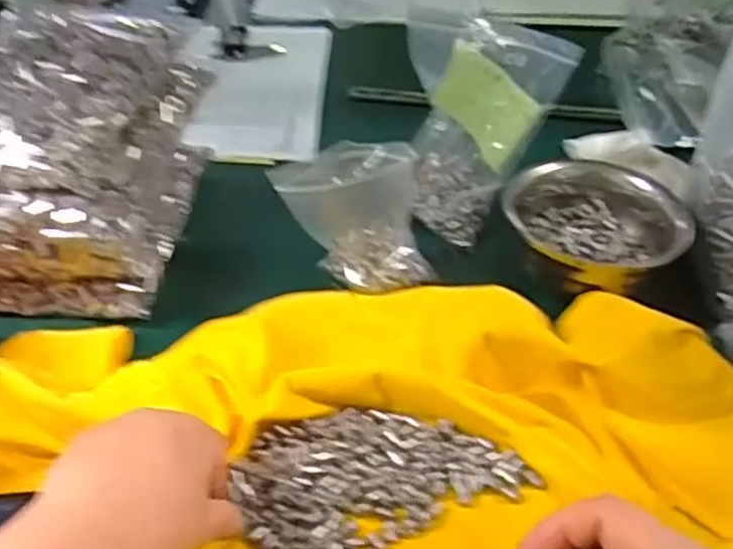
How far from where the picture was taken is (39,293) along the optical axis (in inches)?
18.98

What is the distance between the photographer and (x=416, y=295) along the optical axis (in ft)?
1.565

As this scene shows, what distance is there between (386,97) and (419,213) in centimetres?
18.6

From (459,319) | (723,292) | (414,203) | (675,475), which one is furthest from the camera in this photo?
(414,203)

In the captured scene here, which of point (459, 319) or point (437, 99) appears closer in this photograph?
point (459, 319)

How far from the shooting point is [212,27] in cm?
81.0

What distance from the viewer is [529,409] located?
0.417 meters

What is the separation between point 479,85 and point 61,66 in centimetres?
30.4

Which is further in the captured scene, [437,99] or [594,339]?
[437,99]

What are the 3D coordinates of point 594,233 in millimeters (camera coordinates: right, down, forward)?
(171, -30, 523)

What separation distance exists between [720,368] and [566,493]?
0.383 feet

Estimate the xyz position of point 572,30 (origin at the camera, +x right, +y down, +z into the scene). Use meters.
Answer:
(0.244, -0.288, 0.828)

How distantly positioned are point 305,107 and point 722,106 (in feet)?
1.292

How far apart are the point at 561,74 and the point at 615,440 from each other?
25.5 centimetres

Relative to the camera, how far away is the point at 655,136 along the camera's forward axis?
66.1 cm

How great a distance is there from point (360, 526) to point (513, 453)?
0.099 metres

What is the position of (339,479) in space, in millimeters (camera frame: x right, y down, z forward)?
(-15, 115, 391)

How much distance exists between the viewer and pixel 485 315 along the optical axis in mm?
448

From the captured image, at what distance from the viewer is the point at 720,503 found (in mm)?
374

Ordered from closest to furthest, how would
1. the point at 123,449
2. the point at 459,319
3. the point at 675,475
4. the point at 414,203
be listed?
the point at 123,449 < the point at 675,475 < the point at 459,319 < the point at 414,203

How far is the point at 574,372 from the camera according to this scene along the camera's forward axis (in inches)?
16.42

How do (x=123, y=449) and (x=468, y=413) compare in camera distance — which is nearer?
(x=123, y=449)

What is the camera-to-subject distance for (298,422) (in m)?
0.419
